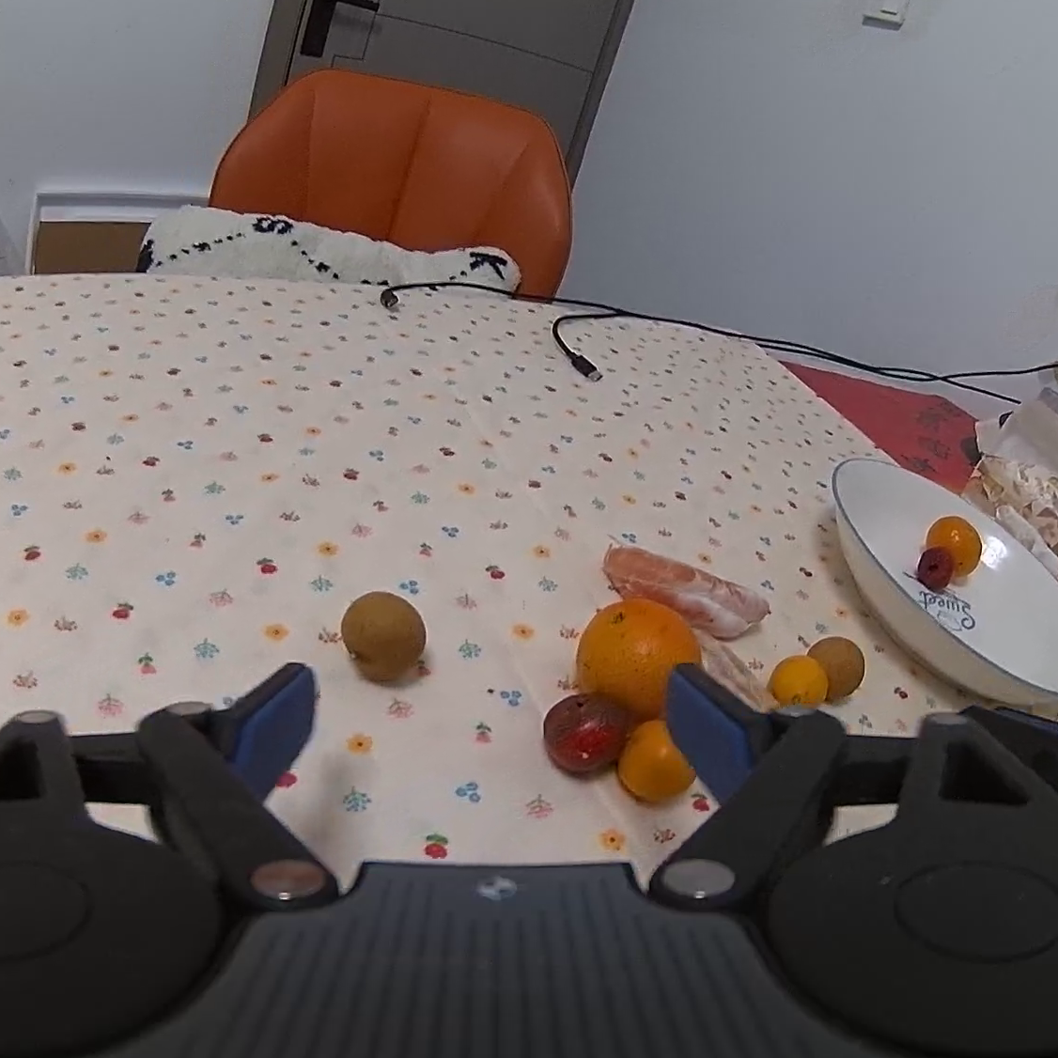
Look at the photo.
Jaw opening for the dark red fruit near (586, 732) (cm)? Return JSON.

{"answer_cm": 2.5}

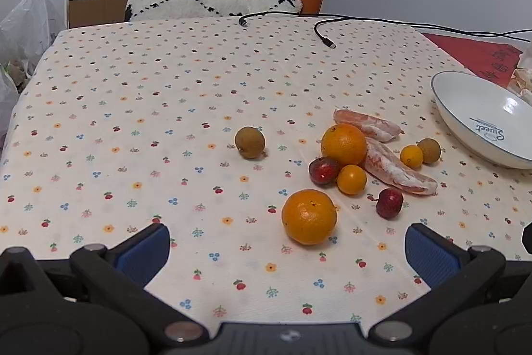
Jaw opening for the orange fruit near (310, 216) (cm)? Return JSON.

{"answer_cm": 3.8}

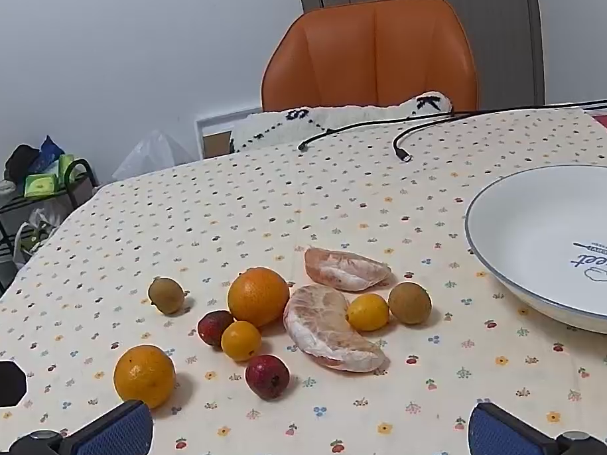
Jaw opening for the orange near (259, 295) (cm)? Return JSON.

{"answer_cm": 3.9}

